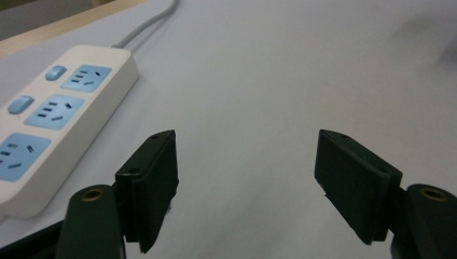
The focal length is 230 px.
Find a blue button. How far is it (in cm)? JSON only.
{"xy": [21, 104], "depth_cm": 18.7}
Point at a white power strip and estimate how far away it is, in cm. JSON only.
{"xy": [54, 117], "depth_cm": 18.0}
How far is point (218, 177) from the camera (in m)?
0.181
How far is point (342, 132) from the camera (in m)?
0.208
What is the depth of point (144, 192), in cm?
6.9
